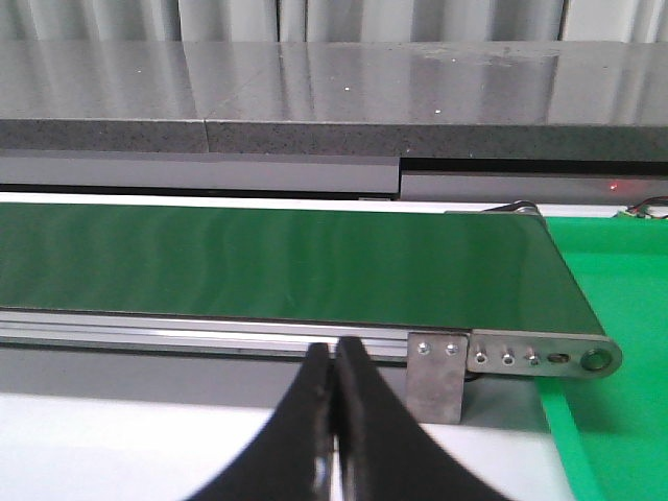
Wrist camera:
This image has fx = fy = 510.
What distance is point (384,163) from the camera at?
=> approximately 58.0 centimetres
Judging from the image, how far is point (64,355) from point (459,128)?
=> approximately 42.1 centimetres
Estimate the distance from the camera to point (194,28).
=> approximately 108.4 centimetres
Distance of point (375,261) from the lens?
=> approximately 35.3 centimetres
Kindly provide the distance between point (194,28) and point (375,261).
=> approximately 92.3 centimetres
Taking depth into account, what's the distance between point (135,256) and point (574,402)?
=> approximately 31.1 centimetres
